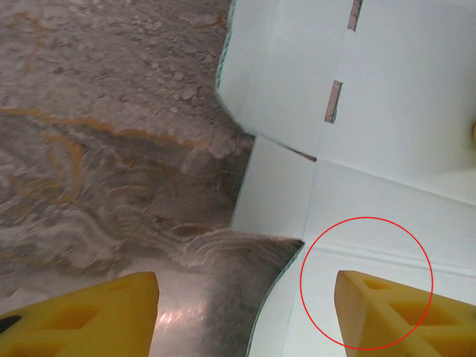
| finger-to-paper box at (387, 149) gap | 107 mm |
